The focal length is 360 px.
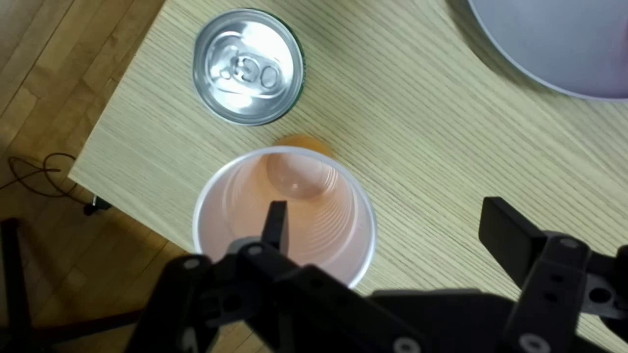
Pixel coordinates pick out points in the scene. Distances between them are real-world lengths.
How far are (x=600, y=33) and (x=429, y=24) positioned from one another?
0.406ft

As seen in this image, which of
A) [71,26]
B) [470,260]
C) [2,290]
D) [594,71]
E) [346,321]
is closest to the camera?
[346,321]

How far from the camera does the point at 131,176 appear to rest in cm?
30.1

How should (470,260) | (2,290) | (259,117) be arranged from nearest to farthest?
(259,117)
(470,260)
(2,290)

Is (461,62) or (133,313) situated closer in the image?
(461,62)

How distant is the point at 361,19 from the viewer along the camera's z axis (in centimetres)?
26.3

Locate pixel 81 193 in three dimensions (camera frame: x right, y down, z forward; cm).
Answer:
(-70.7, 5.0, 108.5)

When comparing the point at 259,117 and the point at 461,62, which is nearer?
the point at 259,117

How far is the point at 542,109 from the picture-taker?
0.916ft

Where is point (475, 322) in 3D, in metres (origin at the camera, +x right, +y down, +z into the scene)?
(0.039, 0.036, 0.088)

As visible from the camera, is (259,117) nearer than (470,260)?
Yes

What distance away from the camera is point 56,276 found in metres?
1.162

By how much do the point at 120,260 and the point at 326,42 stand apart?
112.9 cm

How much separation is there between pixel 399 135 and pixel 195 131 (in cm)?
16.4

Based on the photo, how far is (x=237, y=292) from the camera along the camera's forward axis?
0.116 meters

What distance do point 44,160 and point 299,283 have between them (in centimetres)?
125.8

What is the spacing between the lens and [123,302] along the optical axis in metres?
1.173

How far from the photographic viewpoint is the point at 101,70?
984mm

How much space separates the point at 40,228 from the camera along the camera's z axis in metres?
1.121

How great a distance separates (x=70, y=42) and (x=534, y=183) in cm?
113.0

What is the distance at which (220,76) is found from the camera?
172mm

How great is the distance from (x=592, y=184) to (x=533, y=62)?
11.7cm

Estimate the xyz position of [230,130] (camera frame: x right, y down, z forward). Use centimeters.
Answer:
(-6.9, -3.8, 28.8)
